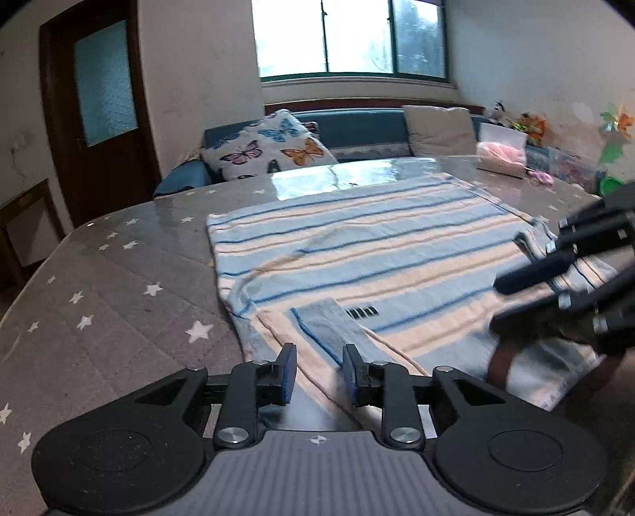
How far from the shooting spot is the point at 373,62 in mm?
2257

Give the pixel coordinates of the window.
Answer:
[349, 35]

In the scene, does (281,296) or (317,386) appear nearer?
(317,386)

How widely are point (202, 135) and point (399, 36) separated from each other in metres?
2.198

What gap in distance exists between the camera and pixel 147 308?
0.255 meters

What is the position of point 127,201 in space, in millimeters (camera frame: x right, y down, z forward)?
(-1494, -619, 1879)

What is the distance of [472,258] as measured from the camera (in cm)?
28.2

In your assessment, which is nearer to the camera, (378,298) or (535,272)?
(535,272)

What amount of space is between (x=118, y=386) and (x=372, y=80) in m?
2.878

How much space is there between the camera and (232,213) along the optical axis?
41.3 centimetres

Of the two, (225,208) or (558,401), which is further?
(225,208)

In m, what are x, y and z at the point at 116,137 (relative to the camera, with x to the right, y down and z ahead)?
(-1.533, -1.075, 1.635)

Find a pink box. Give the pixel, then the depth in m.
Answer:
(502,153), 0.533 m

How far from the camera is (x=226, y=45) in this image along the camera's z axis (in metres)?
1.406

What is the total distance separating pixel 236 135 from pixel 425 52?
7.673 ft

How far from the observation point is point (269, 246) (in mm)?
325

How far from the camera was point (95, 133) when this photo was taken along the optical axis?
5.386 ft

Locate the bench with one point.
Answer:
(118, 278)

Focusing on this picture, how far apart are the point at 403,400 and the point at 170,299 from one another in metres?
0.253

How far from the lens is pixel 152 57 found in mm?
1274
